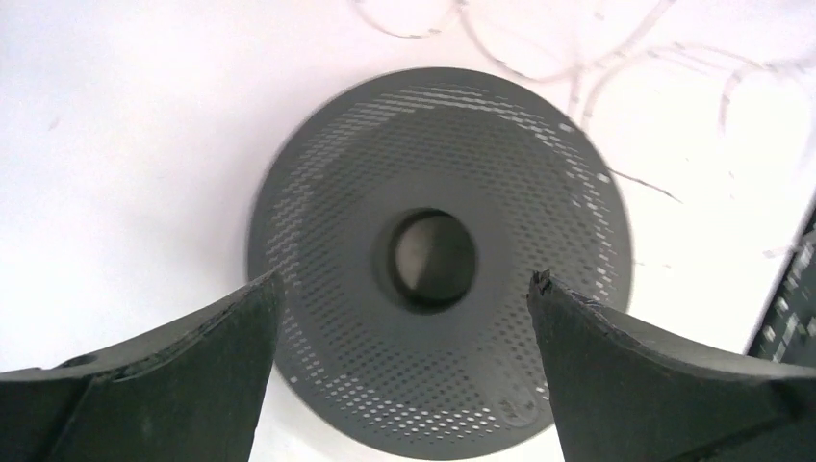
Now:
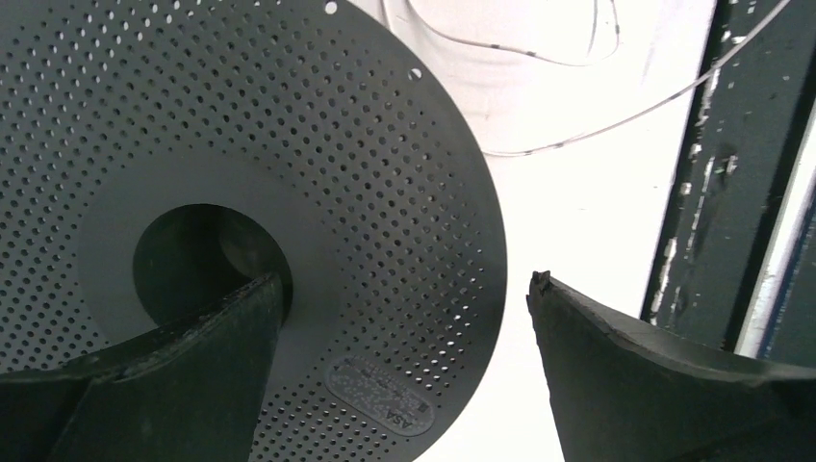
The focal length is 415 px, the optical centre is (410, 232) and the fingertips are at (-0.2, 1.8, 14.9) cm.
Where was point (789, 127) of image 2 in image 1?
out of view
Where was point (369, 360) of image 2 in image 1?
[505, 352]
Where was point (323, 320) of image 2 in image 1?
[485, 310]
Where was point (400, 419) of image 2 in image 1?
[509, 409]
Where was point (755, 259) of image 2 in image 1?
out of view
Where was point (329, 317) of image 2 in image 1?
[489, 309]
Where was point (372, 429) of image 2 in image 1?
[485, 410]
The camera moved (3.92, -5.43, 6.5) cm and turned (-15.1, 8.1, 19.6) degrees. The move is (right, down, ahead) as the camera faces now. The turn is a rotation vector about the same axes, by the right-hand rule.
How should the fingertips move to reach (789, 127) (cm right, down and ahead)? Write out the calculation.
Match in image 1: out of view, so can't triangulate
Depth ≈ 18.3 cm
Right of the camera ≈ 16.9 cm
Down from the camera ≈ -4.7 cm
Offset = (right, down, depth) - fingertips = (16.9, -4.7, 18.3) - (-0.2, 1.8, 14.9) = (17.1, -6.5, 3.4) cm
Is that point where the fingertips would close? no
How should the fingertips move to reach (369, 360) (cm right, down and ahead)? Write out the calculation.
Match in image 1: (505, 352)
Lens distortion: small
With the camera's turn undone = (505, 352) rotated by (15.1, -8.1, -19.6) degrees = (458, 213)
Disparity in y = 213 - 360 = -147 px
Pixels from centre = 213 - 232 = -19 px
Depth = (focal length * move down - pixels from centre * move ahead) / disparity = (415 * (-5.43) - (-19) * 6.5) / (-147) = (-2253.45 - (-123.5)) / (-147) = -2129.95 / (-147) = 14.5 cm
Right of the camera = (x - centre x) * depth / focal length = (369 - 410) * 14.5 / 415 = -1.4 cm
Down from the camera = (y - centre y) * depth / focal length = (360 - 232) * 14.5 / 415 = 4.5 cm
Offset = (right, down, depth) - fingertips = (-1.4, 4.5, 14.5) - (-0.2, 1.8, 14.9) = (-1.2, 2.7, -0.4) cm
Is that point where the fingertips would close? maybe
